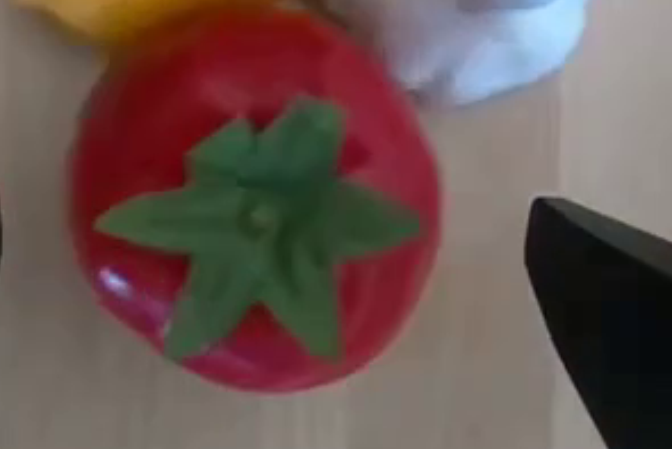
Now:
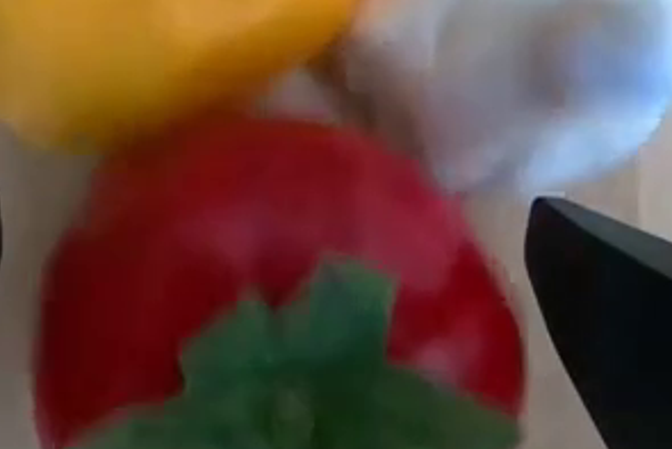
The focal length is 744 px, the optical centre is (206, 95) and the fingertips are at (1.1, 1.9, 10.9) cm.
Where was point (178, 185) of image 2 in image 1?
[189, 47]
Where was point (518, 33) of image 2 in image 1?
out of view
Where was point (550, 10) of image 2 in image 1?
out of view
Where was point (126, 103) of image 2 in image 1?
out of view
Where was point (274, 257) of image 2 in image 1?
[259, 100]
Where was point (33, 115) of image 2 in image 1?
out of view
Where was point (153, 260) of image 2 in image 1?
[167, 99]
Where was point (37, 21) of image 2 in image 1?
out of view
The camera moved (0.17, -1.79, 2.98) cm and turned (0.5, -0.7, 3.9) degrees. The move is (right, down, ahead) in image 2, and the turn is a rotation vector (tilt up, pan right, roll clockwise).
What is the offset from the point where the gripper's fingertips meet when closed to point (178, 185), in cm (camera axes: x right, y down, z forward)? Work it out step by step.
In image 1: (189, 47)
Lens distortion: small
With the camera's turn undone = (189, 47) rotated by (-0.5, 0.7, -3.9) degrees = (195, 54)
Parallax in y = 54 - 185 = -131 px
Pixels from centre = 54 - 95 = -41 px
Depth = (focal length * move down - pixels from centre * move ahead) / parallax = (744 * (-1.79) - (-41) * 2.98) / (-131) = (-1331.76 - (-122.18)) / (-131) = -1209.58 / (-131) = 9.2 cm
Right of the camera = (x - centre x) * depth / focal length = (178 - 206) * 9.2 / 744 = -0.3 cm
Down from the camera = (y - centre y) * depth / focal length = (185 - 95) * 9.2 / 744 = 1.1 cm
From the fingertips = (right, down, depth) - fingertips = (-0.3, 1.1, 9.2) - (1.1, 1.9, 10.9) = (-1.4, -0.8, -1.7) cm
Would closing now pinch that exact spot? maybe
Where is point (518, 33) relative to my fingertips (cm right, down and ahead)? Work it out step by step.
In image 1: out of view, so can't triangulate
Estimated depth ≈ 10.2 cm
Right of the camera = (x - centre x) * depth / focal length = (518 - 206) * 10.2 / 744 = 4.3 cm
Down from the camera = (y - centre y) * depth / focal length = (33 - 95) * 10.2 / 744 = -0.8 cm
From the fingertips = (right, down, depth) - fingertips = (4.3, -0.8, 10.2) - (1.1, 1.9, 10.9) = (3.2, -2.7, -0.7) cm
Would closing now pinch that exact spot? no
